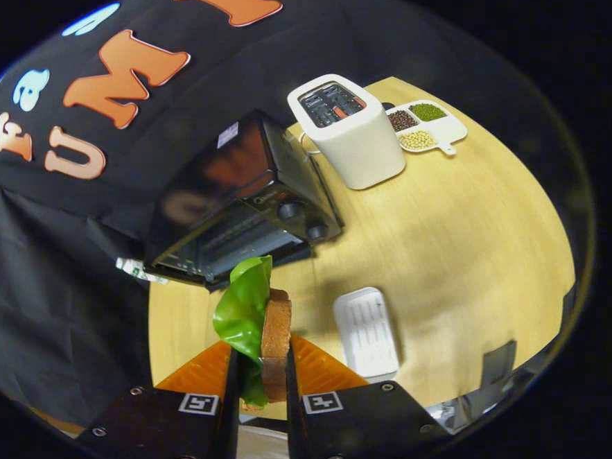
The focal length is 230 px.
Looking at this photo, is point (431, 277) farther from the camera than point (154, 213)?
No
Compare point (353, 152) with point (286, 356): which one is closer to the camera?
point (286, 356)
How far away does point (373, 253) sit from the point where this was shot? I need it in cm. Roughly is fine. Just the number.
35
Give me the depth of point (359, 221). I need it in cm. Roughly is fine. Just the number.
38
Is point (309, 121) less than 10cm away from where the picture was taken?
No
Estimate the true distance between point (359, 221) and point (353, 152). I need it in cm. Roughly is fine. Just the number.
13
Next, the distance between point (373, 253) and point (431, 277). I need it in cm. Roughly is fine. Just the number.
10
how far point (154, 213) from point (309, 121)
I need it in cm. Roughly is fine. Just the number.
37
